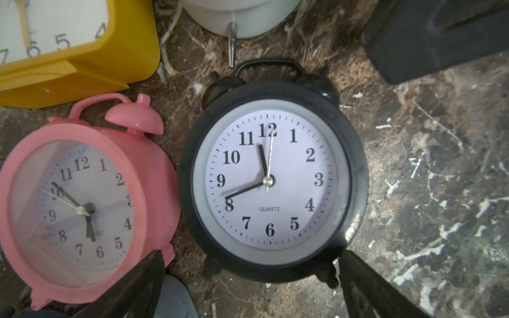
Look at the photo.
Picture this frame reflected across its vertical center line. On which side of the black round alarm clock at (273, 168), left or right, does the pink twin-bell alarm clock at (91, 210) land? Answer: Right.
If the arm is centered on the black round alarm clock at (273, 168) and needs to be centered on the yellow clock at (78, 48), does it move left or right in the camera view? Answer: Left.
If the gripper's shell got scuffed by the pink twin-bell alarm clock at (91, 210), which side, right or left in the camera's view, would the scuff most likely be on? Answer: Left.
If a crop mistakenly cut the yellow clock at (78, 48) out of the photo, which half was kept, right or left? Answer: Right.
